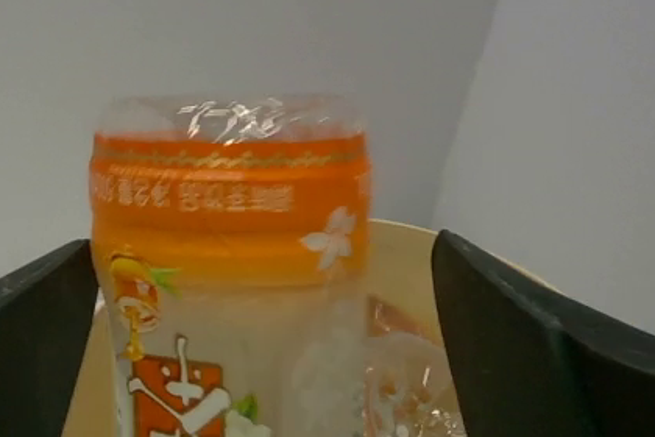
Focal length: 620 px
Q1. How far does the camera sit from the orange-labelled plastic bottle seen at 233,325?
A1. 11.8 centimeters.

